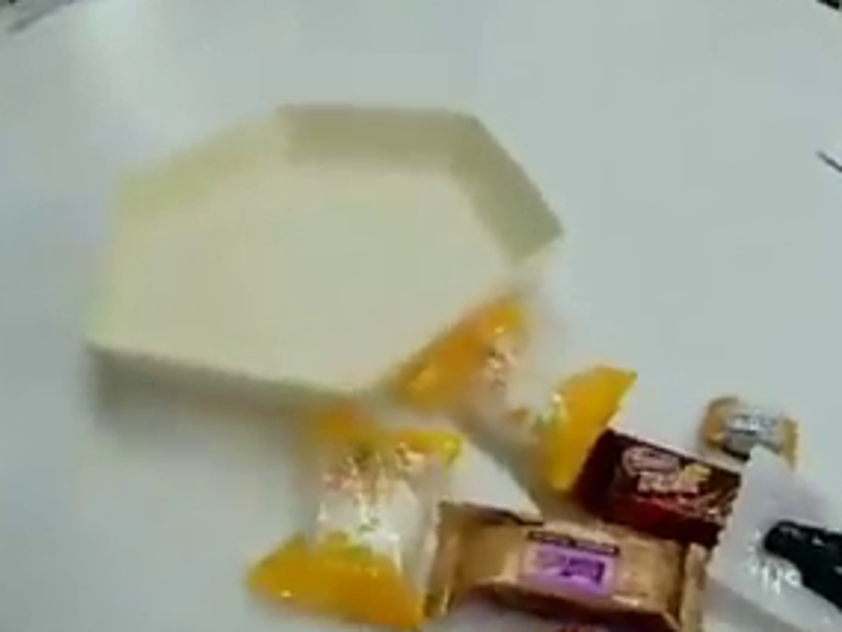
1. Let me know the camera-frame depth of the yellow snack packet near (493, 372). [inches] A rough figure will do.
8 in.
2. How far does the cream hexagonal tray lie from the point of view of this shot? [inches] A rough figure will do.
12 in.
